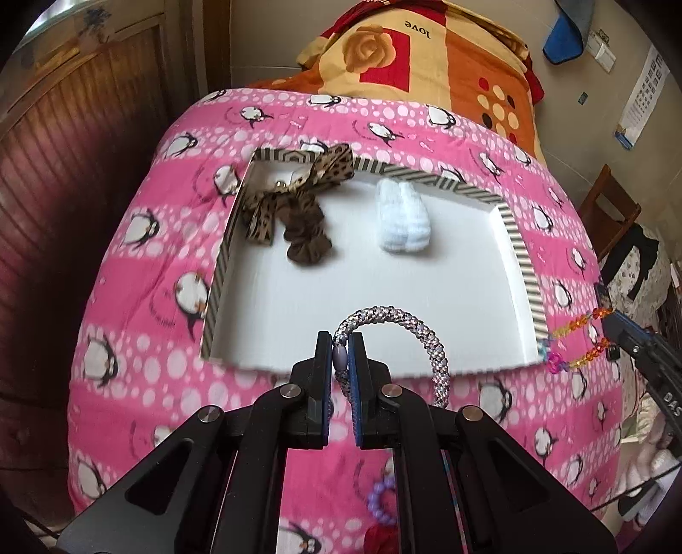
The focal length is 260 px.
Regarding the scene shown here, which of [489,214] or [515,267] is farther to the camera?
[489,214]

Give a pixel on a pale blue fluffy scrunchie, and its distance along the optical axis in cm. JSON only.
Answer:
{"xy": [403, 217], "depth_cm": 24.3}

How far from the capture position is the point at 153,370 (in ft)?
0.562

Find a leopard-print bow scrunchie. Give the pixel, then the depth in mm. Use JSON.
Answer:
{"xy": [294, 209], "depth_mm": 238}

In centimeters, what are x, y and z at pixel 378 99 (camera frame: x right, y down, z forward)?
(6.8, -30.0, 35.9)

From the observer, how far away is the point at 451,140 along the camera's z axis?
0.351 metres

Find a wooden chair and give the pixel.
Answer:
(609, 213)

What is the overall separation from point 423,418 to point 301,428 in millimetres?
34

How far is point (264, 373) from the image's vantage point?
193 millimetres

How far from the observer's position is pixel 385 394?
0.076 metres

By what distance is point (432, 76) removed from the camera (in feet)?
1.156

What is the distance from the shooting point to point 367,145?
31.9 centimetres

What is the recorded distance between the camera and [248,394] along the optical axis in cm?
18.4

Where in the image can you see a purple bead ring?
[376,497]

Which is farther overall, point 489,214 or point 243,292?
point 489,214

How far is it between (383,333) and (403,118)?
32.8 cm

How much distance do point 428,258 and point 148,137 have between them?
1.804 ft

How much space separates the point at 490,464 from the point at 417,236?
219mm

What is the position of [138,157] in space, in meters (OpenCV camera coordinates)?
(-0.388, -0.238, 0.362)

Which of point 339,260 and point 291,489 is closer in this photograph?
point 291,489

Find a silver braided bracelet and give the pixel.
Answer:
(417, 333)

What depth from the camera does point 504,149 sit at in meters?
0.365
